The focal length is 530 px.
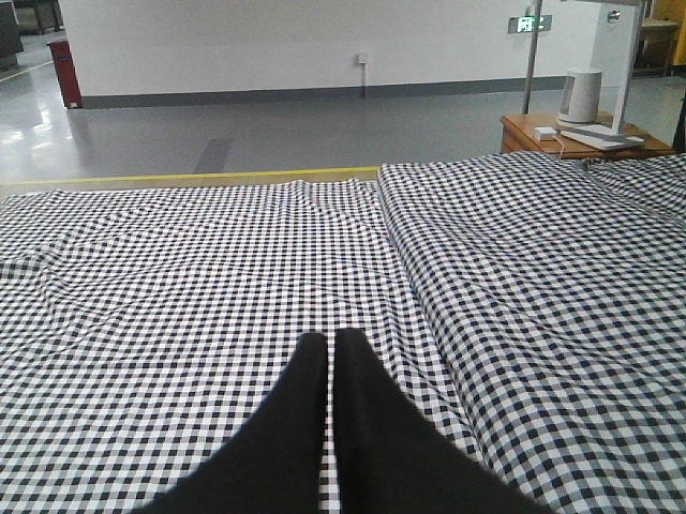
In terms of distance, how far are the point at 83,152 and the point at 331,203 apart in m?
2.739

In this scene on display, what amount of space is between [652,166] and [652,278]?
2.300 ft

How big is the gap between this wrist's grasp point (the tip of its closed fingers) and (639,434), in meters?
0.568

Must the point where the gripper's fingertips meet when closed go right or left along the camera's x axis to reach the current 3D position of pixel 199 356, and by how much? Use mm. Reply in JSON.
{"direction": "left", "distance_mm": 205}

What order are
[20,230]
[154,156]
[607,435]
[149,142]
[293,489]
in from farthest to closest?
[149,142]
[154,156]
[20,230]
[607,435]
[293,489]

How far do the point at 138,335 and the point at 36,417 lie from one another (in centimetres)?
19.3

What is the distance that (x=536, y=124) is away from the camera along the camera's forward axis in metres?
1.879

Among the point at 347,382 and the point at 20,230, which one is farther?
the point at 20,230

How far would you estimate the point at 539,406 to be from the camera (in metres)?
0.604

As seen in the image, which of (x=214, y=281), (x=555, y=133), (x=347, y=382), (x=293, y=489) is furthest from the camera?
(x=555, y=133)

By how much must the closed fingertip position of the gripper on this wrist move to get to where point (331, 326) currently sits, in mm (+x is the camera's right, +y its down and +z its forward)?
(0, 126, 765)

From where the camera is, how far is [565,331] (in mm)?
730

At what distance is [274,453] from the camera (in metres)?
0.071

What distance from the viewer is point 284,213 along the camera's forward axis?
50.88 inches

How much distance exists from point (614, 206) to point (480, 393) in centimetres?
58.9

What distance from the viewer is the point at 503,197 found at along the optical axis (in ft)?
3.766

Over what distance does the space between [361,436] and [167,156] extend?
3.468 m

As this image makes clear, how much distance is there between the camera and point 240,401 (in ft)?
2.416

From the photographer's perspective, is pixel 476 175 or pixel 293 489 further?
pixel 476 175

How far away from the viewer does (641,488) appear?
19.73 inches

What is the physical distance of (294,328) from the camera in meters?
0.882

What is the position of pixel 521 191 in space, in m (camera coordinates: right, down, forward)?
(0.414, -0.092, 1.158)

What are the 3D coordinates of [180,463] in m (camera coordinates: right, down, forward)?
(-0.184, 0.280, 0.649)

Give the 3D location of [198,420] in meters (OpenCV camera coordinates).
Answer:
(-0.176, 0.249, 0.708)

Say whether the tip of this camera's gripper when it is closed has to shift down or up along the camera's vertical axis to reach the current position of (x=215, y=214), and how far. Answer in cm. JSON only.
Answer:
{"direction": "up", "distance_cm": 7.6}

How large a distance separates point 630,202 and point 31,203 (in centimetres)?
143.7

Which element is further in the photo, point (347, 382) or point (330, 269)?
point (330, 269)
